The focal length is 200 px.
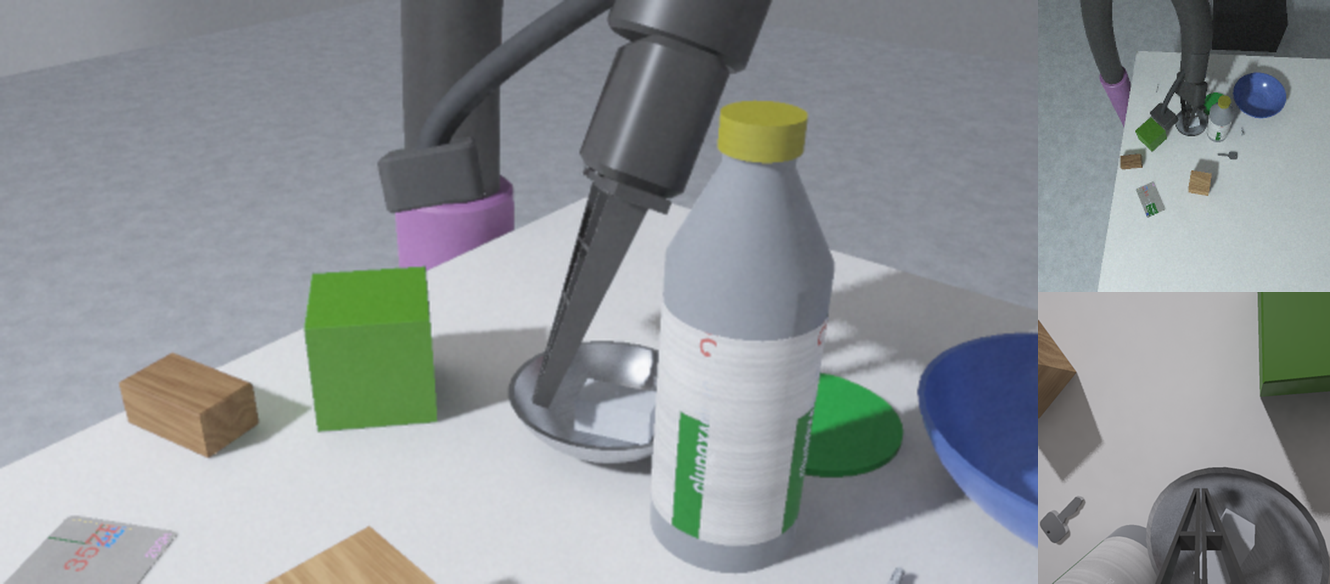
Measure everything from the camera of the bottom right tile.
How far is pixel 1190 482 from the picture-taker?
11.2cm

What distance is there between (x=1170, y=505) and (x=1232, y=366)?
0.091m

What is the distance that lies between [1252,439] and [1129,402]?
0.282 feet

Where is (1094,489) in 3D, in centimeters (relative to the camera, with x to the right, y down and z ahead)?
(-7.0, 4.1, 16.2)

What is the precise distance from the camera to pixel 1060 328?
0.499ft

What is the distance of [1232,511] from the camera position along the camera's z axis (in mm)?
120

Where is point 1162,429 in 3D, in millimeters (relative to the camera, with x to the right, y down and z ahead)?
(-14, -6, 134)

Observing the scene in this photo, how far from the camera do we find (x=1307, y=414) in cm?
10.2

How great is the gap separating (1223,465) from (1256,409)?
3.9 cm

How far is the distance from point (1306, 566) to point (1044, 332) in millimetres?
225

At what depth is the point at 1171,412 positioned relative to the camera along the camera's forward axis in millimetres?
130

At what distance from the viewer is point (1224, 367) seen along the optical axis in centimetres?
11.4

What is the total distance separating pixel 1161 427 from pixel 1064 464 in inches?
3.70

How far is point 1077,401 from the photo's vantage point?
0.156 m

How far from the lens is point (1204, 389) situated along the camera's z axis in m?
0.120

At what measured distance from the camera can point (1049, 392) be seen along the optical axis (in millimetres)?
153

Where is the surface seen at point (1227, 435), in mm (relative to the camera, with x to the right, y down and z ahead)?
(27, -1, 119)
